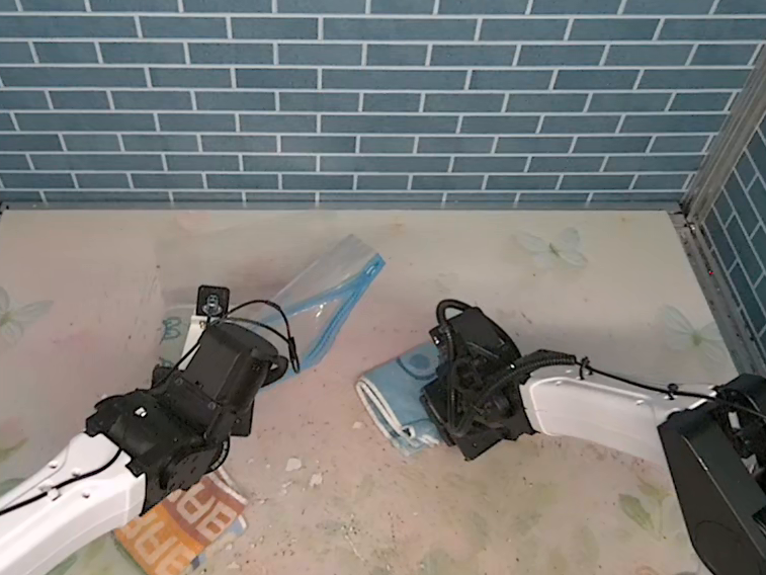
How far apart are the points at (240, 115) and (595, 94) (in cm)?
53.3
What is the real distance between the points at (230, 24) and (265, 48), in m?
0.06
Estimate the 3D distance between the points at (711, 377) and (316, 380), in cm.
55.7
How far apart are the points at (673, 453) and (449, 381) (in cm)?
38.9
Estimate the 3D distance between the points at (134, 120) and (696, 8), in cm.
80.9
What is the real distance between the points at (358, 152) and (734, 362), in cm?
63.4
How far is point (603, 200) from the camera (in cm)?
128.1
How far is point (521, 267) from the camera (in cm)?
116.7
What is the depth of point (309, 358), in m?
0.84
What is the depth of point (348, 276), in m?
0.83
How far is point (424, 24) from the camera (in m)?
1.01
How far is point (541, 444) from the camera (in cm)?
96.5
